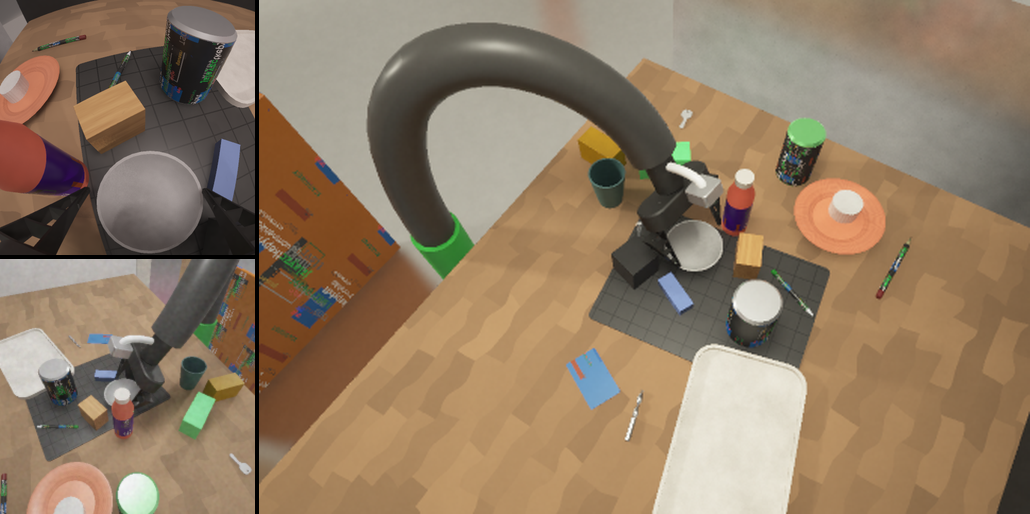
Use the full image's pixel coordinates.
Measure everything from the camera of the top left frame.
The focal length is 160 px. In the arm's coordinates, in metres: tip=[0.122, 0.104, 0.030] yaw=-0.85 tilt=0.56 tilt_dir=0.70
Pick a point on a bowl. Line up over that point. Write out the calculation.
Bowl: at (150, 202)
Going straight down, the gripper lands at: (145, 192)
Offset right in the image ≈ 0.006 m
Offset up in the image ≈ -0.010 m
Image right, in the arm's axes = (cos(yaw), sin(yaw)) = (cos(-0.85), sin(-0.85)) = (0.660, -0.751)
Image up, in the arm's axes = (-sin(yaw), cos(yaw)) = (0.751, 0.660)
Move = offset right × image right + offset up × image up = 0.006 × (0.660, -0.751) + (-0.010) × (0.751, 0.660) = (-0.004, -0.011) m
Target = tip + move = (0.122, 0.104) + (-0.004, -0.011) = (0.118, 0.093) m
Distance to move = √((-0.004)² + (-0.011)²) = 0.012 m
Lined up already (within 0.02 m)? 0.012 < 0.02, so yes
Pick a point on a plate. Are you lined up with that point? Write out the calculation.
Plate: at (36, 94)
Going straight down, the gripper lands at: (145, 192)
Offset right in the image ≈ -0.186 m
Offset up in the image ≈ 0.135 m
Image right, in the arm's axes = (cos(yaw), sin(yaw)) = (cos(-0.85), sin(-0.85)) = (0.660, -0.751)
Image up, in the arm's axes = (-sin(yaw), cos(yaw)) = (0.751, 0.660)
Move = offset right × image right + offset up × image up = -0.186 × (0.660, -0.751) + 0.135 × (0.751, 0.660) = (-0.021, 0.229) m
Target = tip + move = (0.122, 0.104) + (-0.021, 0.229) = (0.101, 0.333) m
Distance to move = √((-0.021)² + 0.229²) = 0.230 m
Lined up (within 0.02 m)? 0.230 ≥ 0.02, so no
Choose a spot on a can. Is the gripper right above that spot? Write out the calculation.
Can: at (194, 52)
Going straight down, the gripper lands at: (145, 192)
Offset right in the image ≈ 0.042 m
Offset up in the image ≈ 0.113 m
Image right, in the arm's axes = (cos(yaw), sin(yaw)) = (cos(-0.85), sin(-0.85)) = (0.660, -0.751)
Image up, in the arm's axes = (-sin(yaw), cos(yaw)) = (0.751, 0.660)
Move = offset right × image right + offset up × image up = 0.042 × (0.660, -0.751) + 0.113 × (0.751, 0.660) = (0.113, 0.043) m
Target = tip + move = (0.122, 0.104) + (0.113, 0.043) = (0.235, 0.147) m
Distance to move = √(0.113² + 0.043²) = 0.121 m
Lined up (within 0.02 m)? 0.121 ≥ 0.02, so no
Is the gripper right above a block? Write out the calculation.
Block: at (111, 117)
Going straight down, the gripper lands at: (145, 192)
Offset right in the image ≈ -0.033 m
Offset up in the image ≈ 0.065 m
Image right, in the arm's axes = (cos(yaw), sin(yaw)) = (cos(-0.85), sin(-0.85)) = (0.660, -0.751)
Image up, in the arm's axes = (-sin(yaw), cos(yaw)) = (0.751, 0.660)
Move = offset right × image right + offset up × image up = -0.033 × (0.660, -0.751) + 0.065 × (0.751, 0.660) = (0.027, 0.068) m
Target = tip + move = (0.122, 0.104) + (0.027, 0.068) = (0.149, 0.172) m
Distance to move = √(0.027² + 0.068²) = 0.073 m
Lined up (within 0.02 m)? 0.073 ≥ 0.02, so no
